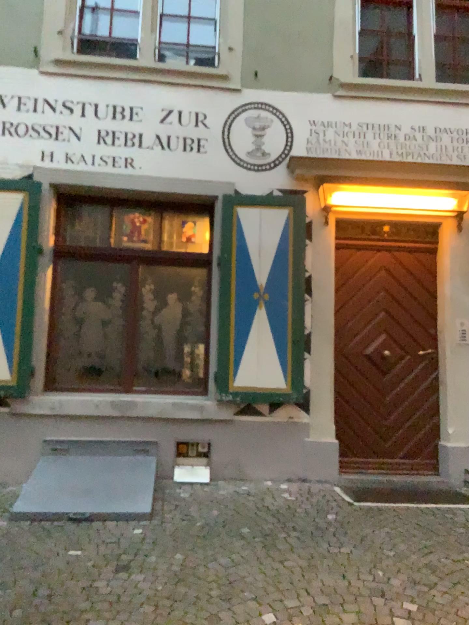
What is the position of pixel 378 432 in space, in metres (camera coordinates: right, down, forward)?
(1.36, 1.18, 4.90)

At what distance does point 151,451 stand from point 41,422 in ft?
3.22

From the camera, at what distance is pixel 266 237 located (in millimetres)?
4824

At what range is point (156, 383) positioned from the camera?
4883mm

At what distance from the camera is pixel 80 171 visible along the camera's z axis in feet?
15.8

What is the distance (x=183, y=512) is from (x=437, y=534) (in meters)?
1.71

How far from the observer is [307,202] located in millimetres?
4938

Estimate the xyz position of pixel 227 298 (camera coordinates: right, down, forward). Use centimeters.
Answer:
(-6, -7, 476)

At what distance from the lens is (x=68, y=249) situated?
494 cm

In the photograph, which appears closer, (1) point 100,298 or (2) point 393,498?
(2) point 393,498

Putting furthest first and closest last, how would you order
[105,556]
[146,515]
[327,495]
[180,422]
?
[180,422]
[327,495]
[146,515]
[105,556]

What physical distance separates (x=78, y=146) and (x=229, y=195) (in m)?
1.50

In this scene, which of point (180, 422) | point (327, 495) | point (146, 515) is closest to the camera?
point (146, 515)

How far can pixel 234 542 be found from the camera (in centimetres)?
325

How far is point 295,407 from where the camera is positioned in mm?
4730

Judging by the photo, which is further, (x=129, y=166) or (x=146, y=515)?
(x=129, y=166)

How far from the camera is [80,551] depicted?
10.2ft

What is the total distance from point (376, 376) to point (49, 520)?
10.1ft

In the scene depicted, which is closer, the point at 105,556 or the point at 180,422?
the point at 105,556

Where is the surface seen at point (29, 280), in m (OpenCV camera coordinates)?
(-1.84, -0.22, 4.71)

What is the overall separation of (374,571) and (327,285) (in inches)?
104

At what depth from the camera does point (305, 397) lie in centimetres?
477

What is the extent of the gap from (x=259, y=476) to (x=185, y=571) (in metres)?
1.78
